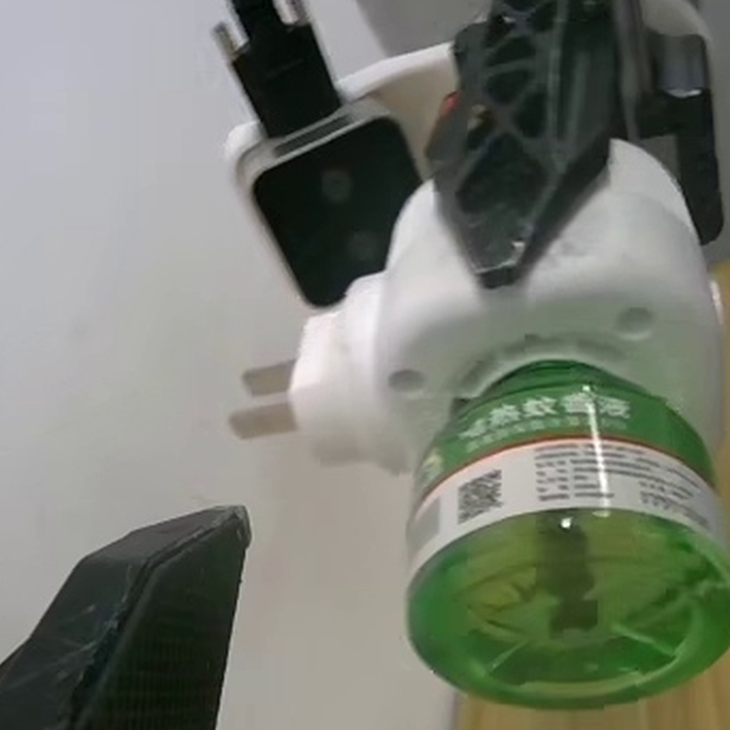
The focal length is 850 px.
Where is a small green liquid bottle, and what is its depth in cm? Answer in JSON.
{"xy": [545, 481], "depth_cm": 9.6}
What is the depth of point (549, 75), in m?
0.124
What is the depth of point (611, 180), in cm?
12.0
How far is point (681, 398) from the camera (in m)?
0.121
